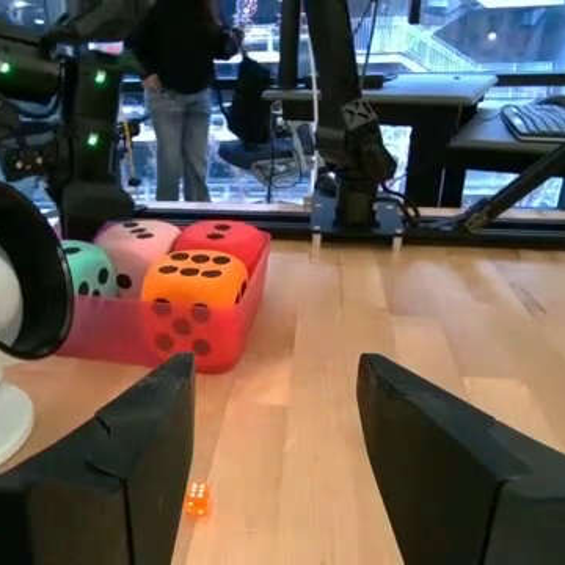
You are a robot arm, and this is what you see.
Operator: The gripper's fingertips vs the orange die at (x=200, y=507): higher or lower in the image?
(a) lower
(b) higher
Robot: b
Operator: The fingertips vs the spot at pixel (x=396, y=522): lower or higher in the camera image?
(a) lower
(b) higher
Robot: b
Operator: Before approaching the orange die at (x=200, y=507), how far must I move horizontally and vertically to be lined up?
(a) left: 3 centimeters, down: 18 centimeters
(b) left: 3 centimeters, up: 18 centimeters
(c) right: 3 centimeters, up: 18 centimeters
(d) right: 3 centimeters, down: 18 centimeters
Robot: a
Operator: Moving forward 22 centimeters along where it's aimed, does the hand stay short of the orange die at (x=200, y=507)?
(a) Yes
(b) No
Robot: b
